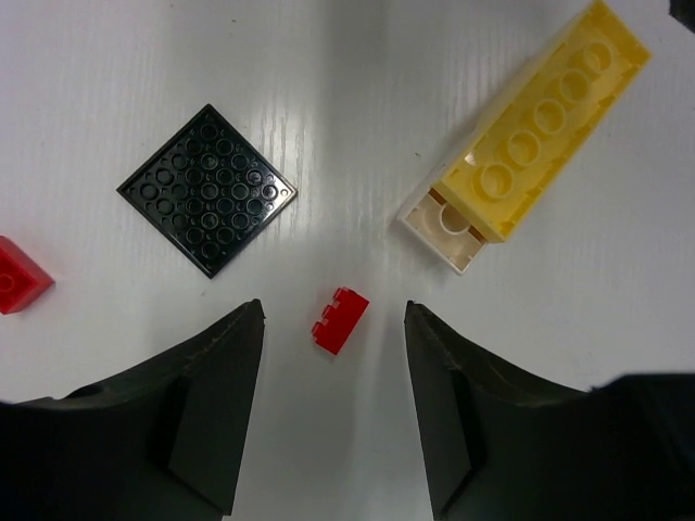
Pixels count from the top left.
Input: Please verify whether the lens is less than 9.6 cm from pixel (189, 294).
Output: No
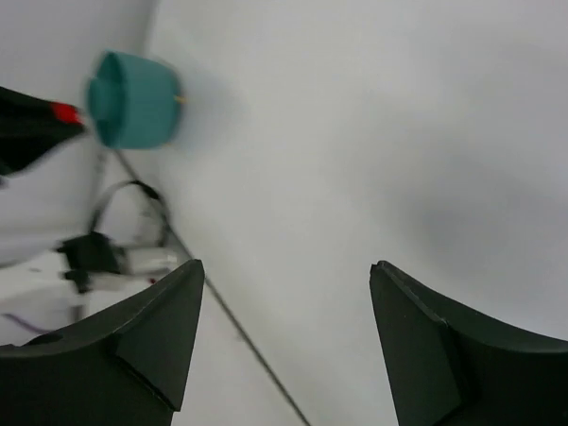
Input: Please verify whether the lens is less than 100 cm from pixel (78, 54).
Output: Yes
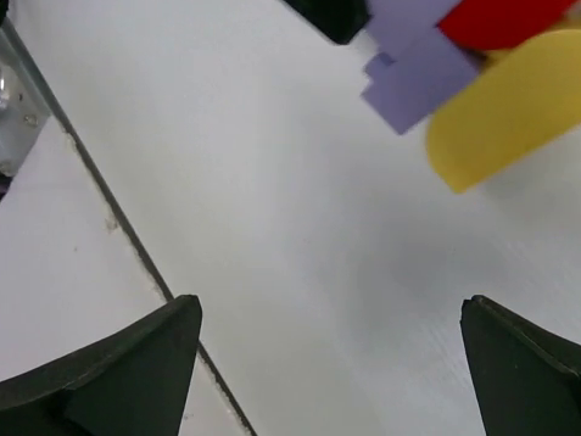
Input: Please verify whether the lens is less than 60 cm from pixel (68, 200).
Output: Yes
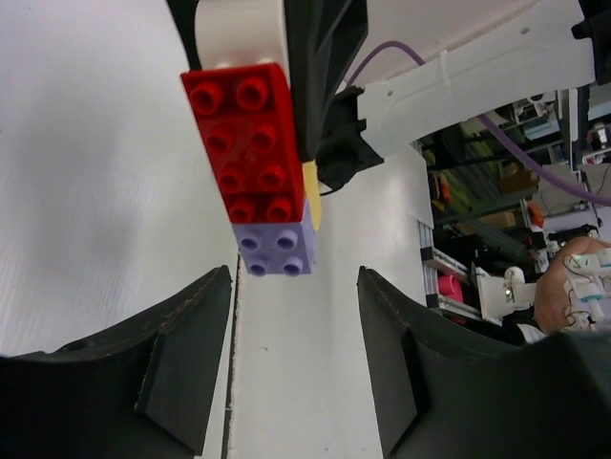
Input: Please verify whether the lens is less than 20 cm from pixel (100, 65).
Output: No
